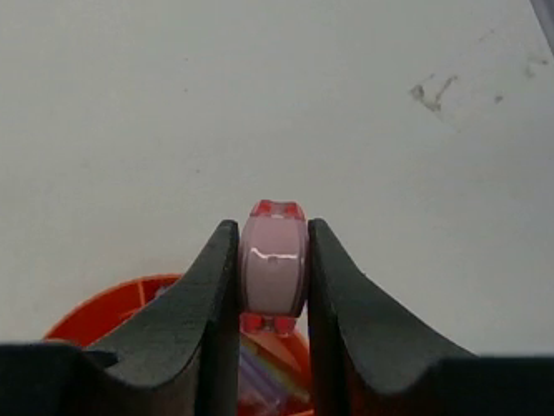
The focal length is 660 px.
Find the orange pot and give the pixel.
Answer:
(108, 326)

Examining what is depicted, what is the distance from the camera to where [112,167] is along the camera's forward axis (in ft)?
1.39

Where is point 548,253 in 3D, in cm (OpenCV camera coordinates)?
(16.9, 2.8, 41.1)

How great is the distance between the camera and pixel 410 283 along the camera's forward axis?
0.41 meters

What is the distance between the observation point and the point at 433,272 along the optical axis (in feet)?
1.34

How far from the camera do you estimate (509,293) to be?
404mm

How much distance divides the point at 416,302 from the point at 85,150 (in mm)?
231

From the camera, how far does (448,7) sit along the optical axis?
463 mm

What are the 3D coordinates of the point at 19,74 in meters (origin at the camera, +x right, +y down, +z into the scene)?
(-0.178, -0.092, 0.443)

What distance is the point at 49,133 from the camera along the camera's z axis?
43.0 centimetres

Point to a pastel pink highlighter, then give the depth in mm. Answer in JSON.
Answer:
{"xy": [275, 265], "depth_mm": 127}

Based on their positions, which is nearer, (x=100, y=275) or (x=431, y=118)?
(x=100, y=275)

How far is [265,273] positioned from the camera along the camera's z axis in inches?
5.03

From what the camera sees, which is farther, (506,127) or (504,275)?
(506,127)

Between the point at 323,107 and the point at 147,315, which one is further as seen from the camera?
the point at 323,107

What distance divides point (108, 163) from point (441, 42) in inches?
9.62

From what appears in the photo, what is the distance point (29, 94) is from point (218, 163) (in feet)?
0.46

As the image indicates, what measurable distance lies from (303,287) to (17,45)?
0.39 m

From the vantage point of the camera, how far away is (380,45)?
0.45 meters
